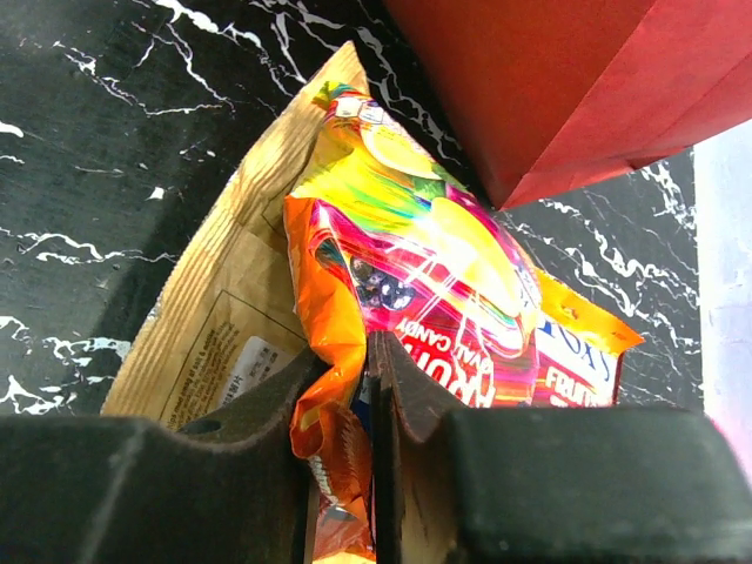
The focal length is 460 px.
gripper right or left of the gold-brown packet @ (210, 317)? Right.
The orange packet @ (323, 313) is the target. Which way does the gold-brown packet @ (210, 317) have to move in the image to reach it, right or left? Right.
